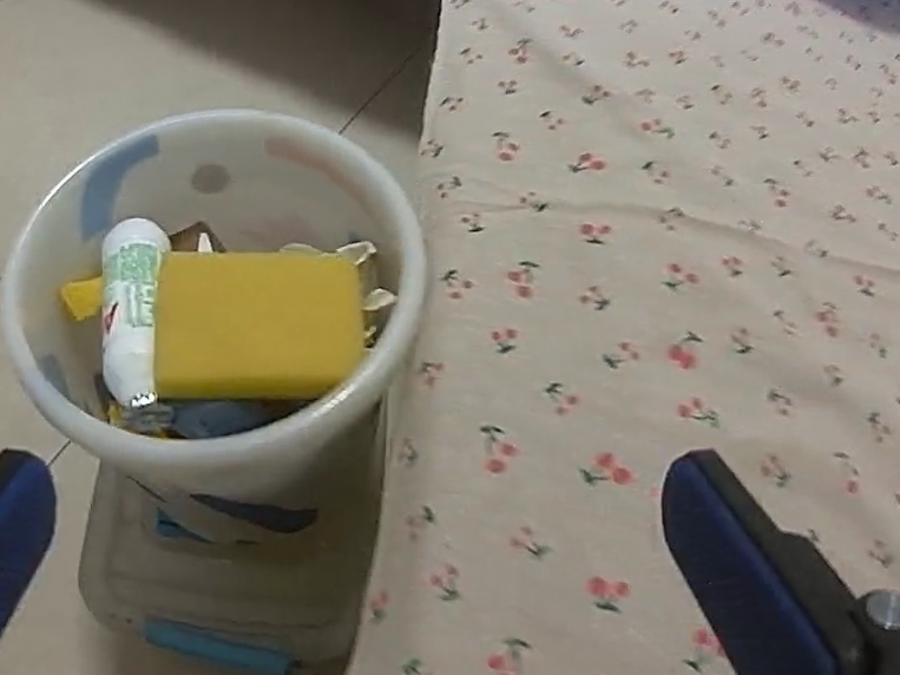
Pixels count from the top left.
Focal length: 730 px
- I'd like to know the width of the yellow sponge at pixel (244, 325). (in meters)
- 0.084 meters
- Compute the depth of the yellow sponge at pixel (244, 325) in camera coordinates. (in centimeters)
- 28.9 centimeters
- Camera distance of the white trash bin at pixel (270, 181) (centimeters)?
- 38.1 centimeters
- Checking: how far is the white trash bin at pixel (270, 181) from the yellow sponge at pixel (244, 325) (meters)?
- 0.114 meters
